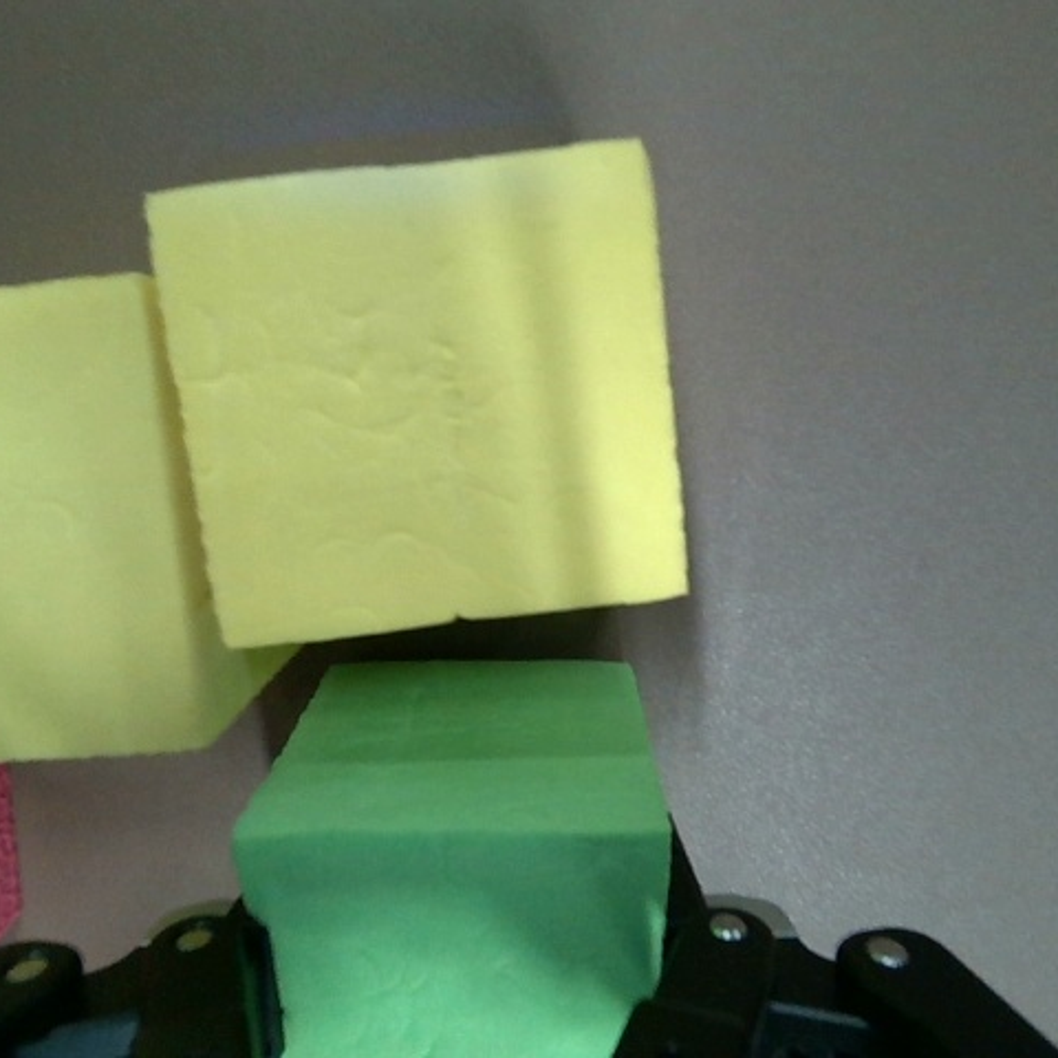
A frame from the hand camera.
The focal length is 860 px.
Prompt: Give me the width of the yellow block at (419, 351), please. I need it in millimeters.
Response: 62 mm

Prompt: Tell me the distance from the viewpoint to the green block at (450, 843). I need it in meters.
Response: 0.110 m

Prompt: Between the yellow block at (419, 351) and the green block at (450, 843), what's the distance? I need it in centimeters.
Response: 6.3 cm

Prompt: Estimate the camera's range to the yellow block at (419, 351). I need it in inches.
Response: 4.2 in

